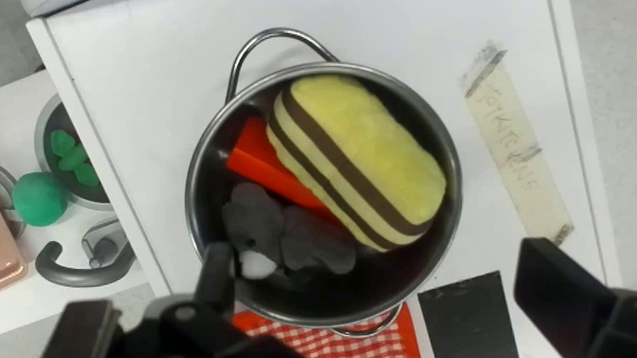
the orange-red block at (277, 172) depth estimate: 0.251 meters
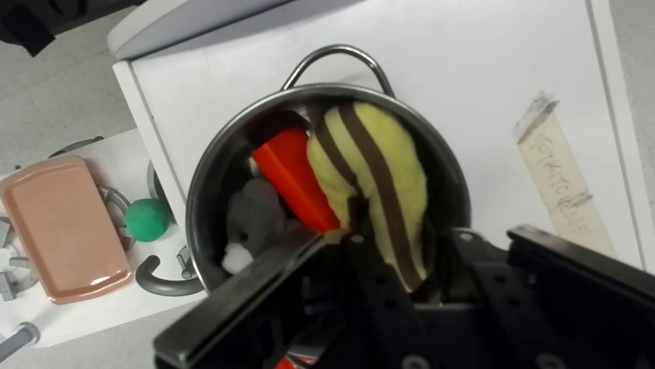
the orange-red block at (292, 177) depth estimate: 0.169 meters
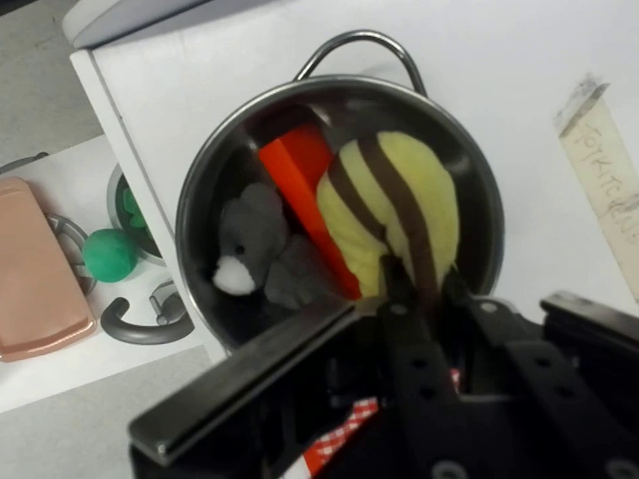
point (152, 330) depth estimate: 0.494 meters
